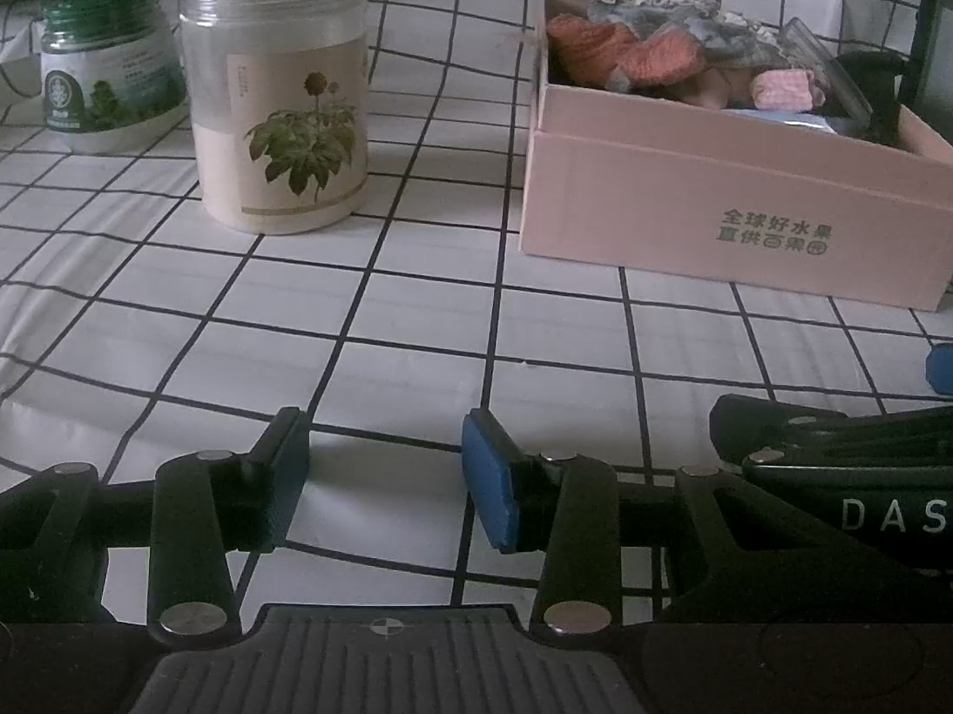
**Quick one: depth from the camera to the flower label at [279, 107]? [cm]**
23.1 cm

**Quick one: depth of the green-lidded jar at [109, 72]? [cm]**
29.5 cm

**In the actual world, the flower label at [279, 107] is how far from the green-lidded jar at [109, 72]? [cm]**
12.5 cm

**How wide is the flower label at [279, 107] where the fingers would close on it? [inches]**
2.0 in

